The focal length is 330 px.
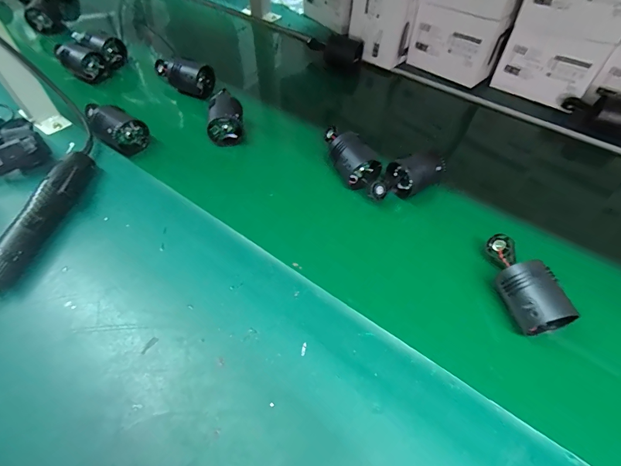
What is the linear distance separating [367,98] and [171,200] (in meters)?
0.534

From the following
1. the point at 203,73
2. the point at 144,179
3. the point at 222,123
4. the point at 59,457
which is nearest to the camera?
the point at 59,457

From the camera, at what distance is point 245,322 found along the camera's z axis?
0.359 metres

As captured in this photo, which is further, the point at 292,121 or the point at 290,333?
the point at 292,121

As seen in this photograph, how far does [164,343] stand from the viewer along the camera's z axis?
1.132 feet

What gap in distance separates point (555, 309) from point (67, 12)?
1.382 metres

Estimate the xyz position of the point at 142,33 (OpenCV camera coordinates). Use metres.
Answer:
(-0.864, -1.023, 1.713)

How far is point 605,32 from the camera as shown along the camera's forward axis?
1.693 feet

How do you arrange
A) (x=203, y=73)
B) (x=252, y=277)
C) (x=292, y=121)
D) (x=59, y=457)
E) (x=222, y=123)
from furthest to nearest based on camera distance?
(x=292, y=121), (x=203, y=73), (x=222, y=123), (x=252, y=277), (x=59, y=457)

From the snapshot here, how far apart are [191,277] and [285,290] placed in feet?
0.365

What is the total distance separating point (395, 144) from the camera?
0.809m

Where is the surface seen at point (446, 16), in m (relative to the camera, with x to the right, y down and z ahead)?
(0.252, -0.401, 0.618)

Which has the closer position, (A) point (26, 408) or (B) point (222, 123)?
(A) point (26, 408)

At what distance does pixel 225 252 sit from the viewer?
41.2cm

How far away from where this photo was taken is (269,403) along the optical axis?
311 millimetres

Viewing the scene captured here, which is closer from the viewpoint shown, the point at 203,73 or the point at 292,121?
the point at 203,73

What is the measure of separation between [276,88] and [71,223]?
2.351 ft

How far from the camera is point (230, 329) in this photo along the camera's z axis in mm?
354

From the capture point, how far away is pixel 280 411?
0.308 m

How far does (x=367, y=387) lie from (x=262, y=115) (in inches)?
35.68

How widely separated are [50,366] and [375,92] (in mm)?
753

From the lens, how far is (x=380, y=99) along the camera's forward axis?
0.775 meters

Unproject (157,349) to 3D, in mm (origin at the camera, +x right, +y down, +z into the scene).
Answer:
(-156, 119, 341)
